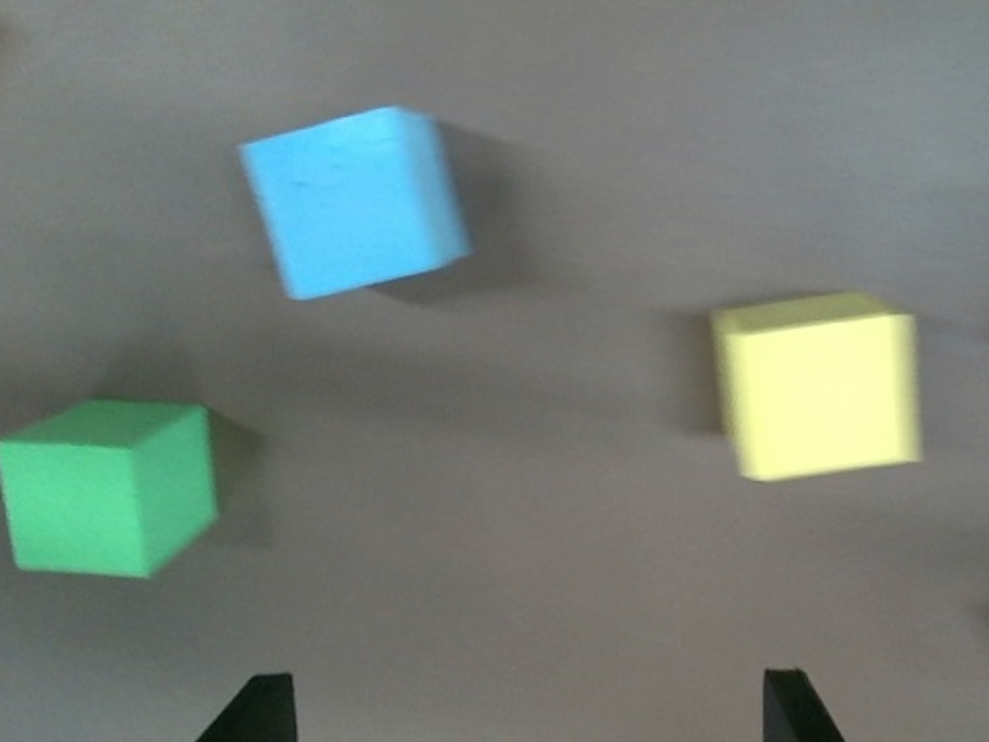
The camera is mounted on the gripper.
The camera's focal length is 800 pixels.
If a sideways scanning beam hits the yellow block at (x=817, y=371) after the blue block at (x=356, y=192), is it travelling toward the left or right? Right.
The green block at (x=110, y=490) lands on which side, left or right, if the image is flipped top-to-bottom? Left.
The yellow block at (x=817, y=371) sits toward which compass direction, east or west, if this photo was taken with the camera level and looking north? East.
If the image is read out row by row starting from the top, is the blue block at (x=356, y=192) reached after the yellow block at (x=817, y=371)? No.
Which is horizontally closer to the right edge of the image, the green block at (x=110, y=490) or the blue block at (x=356, y=192)? The blue block.
